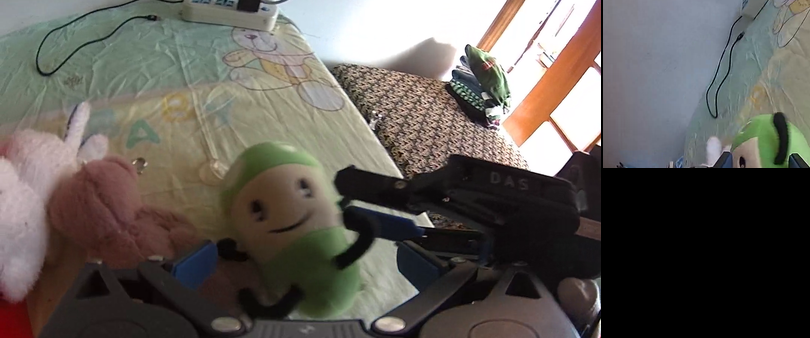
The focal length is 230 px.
In this image, the depth of the spot at (782, 38) is roughly 33.5 centimeters.
Compared with the spot at (646, 82), the spot at (636, 127) is farther from the lens by 15.3 centimeters.
The distance from the spot at (640, 21) to the spot at (637, 123) is 45.6 centimeters.
The camera sees the spot at (737, 49) at a depth of 55.5 centimeters.
From where the picture was taken, the spot at (637, 123) is about 92.5 centimeters away.
Of the spot at (621, 75) and the spot at (640, 21), the one nearer the lens is the spot at (640, 21).
